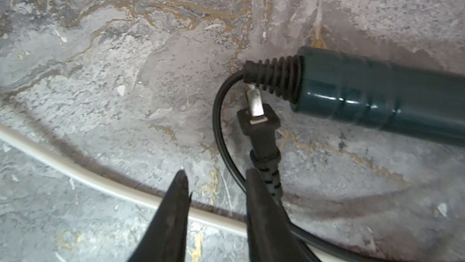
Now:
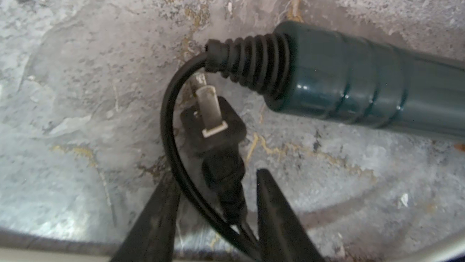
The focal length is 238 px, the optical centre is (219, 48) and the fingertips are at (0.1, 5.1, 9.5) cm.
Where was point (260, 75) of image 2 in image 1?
[280, 85]
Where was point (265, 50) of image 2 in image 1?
[283, 68]
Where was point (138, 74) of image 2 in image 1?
[201, 82]
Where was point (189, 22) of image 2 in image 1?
[235, 46]
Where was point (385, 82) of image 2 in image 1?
[379, 92]
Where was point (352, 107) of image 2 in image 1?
[352, 110]
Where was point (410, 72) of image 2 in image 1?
[403, 85]
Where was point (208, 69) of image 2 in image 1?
[245, 80]
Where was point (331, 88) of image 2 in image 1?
[333, 95]
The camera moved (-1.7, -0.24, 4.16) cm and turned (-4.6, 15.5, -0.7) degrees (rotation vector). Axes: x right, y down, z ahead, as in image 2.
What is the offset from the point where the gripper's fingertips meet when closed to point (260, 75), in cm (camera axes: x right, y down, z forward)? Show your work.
In image 1: (280, 85)
Lens distortion: small
Without the rotation = (280, 85) rotated by (4.6, -15.5, 0.7) degrees = (214, 65)
Shift in x = 214 - 260 = -46 px
Pixels from centre = 214 - 219 = -5 px
Depth = (focal length * move right - pixels from centre * move ahead) / shift = (238 * (-1.7) - (-5) * 4.16) / (-46) = (-404.6 - (-20.8)) / (-46) = -383.8 / (-46) = 8.3 cm
Right of the camera = (x - centre x) * depth / focal length = (260 - 219) * 8.3 / 238 = 1.4 cm
Down from the camera = (y - centre y) * depth / focal length = (75 - 48) * 8.3 / 238 = 0.9 cm
Offset = (right, down, depth) - fingertips = (1.4, 0.9, 8.3) - (0.1, 5.1, 9.5) = (1.3, -4.2, -1.2) cm
Between the fingers? no
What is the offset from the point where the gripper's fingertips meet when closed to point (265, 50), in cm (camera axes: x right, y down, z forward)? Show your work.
In image 1: (283, 68)
Lens distortion: small
Without the rotation = (283, 68) rotated by (4.6, -15.5, 0.7) degrees = (217, 49)
Shift in x = 217 - 265 = -48 px
Pixels from centre = 217 - 219 = -2 px
Depth = (focal length * move right - pixels from centre * move ahead) / shift = (238 * (-1.7) - (-2) * 4.16) / (-48) = (-404.6 - (-8.32)) / (-48) = -396.28 / (-48) = 8.3 cm
Right of the camera = (x - centre x) * depth / focal length = (265 - 219) * 8.3 / 238 = 1.6 cm
Down from the camera = (y - centre y) * depth / focal length = (50 - 48) * 8.3 / 238 = 0.1 cm
Offset = (right, down, depth) - fingertips = (1.6, 0.1, 8.3) - (0.1, 5.1, 9.5) = (1.5, -5.0, -1.2) cm
Between the fingers? no
